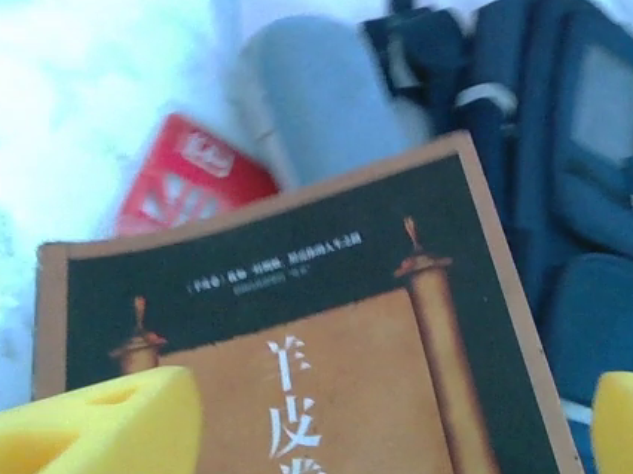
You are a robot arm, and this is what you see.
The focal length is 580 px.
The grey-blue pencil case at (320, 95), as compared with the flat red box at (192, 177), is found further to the right in the image.
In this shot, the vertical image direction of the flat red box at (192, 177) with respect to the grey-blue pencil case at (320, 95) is down.
